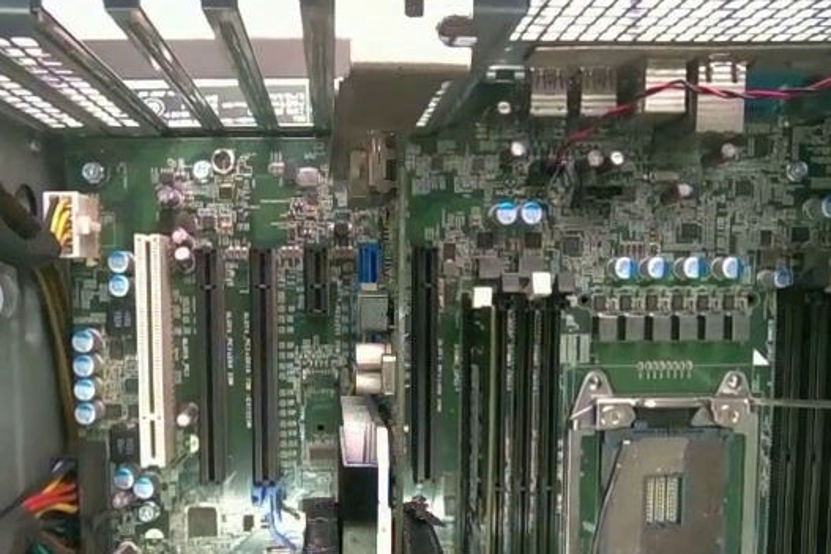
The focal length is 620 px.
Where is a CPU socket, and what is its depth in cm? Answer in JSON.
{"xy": [658, 494], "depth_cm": 24.5}
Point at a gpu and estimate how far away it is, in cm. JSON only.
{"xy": [366, 494], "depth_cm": 12.9}
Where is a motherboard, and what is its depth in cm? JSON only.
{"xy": [232, 209], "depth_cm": 23.8}
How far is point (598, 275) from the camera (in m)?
0.24
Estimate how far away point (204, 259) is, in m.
0.23
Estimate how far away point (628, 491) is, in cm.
24.4
